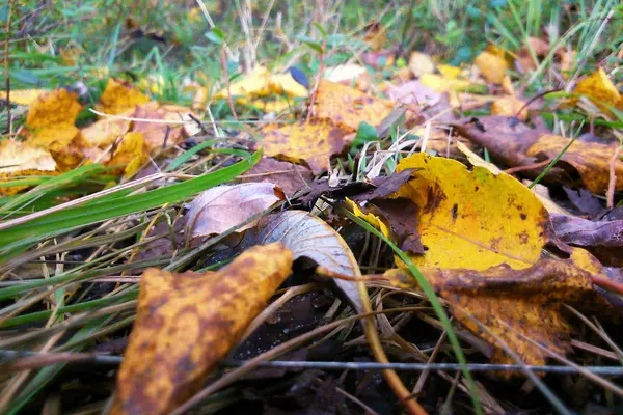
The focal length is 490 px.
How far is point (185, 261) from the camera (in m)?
0.192
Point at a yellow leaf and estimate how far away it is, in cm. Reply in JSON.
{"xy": [473, 216], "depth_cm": 18.9}
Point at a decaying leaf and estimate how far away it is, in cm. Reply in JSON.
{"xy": [514, 303], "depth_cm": 15.7}
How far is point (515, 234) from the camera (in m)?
0.179
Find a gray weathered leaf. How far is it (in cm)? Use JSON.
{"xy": [314, 246], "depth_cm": 16.9}
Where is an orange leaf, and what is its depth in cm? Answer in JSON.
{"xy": [304, 142], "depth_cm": 29.9}
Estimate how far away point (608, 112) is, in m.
0.330
